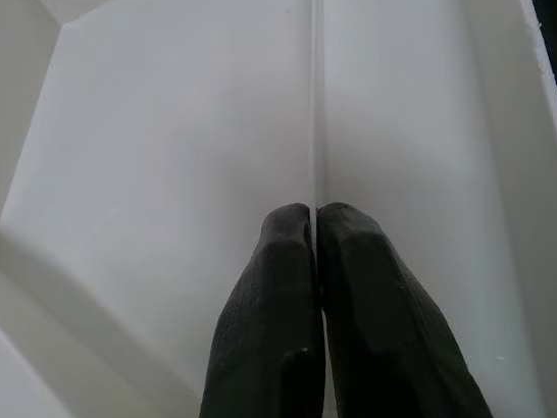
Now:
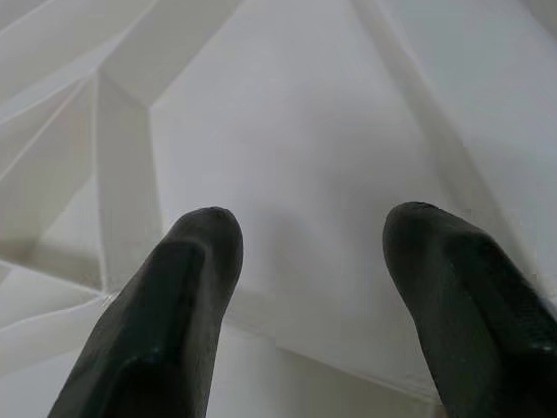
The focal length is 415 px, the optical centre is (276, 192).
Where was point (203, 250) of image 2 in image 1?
on the gripper
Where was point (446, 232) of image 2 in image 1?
on the gripper
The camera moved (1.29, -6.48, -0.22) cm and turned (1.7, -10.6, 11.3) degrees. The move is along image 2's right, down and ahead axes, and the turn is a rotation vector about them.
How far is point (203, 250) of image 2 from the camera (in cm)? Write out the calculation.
Match in image 1: it moves with the camera, so can't triangulate
Estimated depth ≈ 7.5 cm
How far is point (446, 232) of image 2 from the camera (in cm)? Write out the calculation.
Match in image 1: it moves with the camera, so can't triangulate
Estimated depth ≈ 7.7 cm
